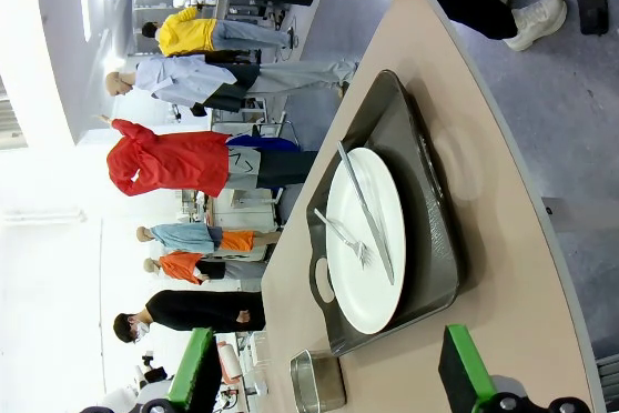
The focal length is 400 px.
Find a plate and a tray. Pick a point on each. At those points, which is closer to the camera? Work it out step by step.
Plate: at (367, 298), depth ≈ 56.0 cm
Tray: at (387, 123), depth ≈ 50.4 cm
Comparison: 50.4 < 56.0
Answer: tray
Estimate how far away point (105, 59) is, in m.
4.212
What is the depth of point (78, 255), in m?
3.911
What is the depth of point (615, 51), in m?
0.922
